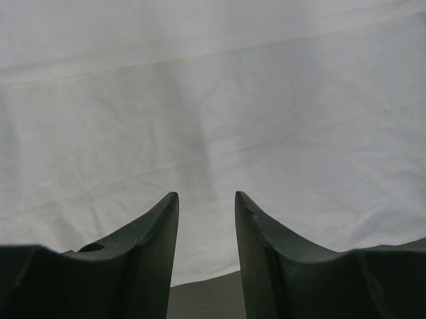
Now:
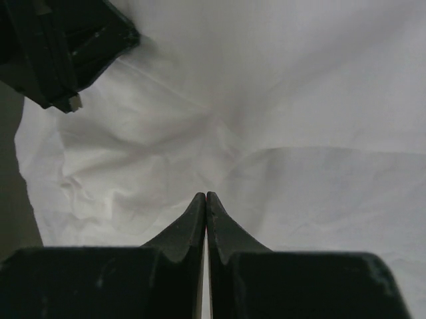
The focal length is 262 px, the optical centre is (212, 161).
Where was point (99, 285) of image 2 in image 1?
on the gripper
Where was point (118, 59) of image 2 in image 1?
out of view
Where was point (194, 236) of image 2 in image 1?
on the gripper
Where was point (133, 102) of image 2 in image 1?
out of view
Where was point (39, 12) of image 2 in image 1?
out of view
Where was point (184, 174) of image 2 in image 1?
out of view
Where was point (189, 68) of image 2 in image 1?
out of view
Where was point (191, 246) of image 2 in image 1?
on the gripper
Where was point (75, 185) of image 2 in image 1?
out of view
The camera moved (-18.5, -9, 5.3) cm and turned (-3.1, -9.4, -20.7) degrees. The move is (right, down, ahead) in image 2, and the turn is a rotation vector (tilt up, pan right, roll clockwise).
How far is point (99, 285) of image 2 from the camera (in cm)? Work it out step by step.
In image 1: it moves with the camera, so can't triangulate
Estimated depth ~ 3.0 cm
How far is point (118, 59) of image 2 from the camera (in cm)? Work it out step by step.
In image 1: out of view, so can't triangulate
Estimated depth ~ 20.6 cm
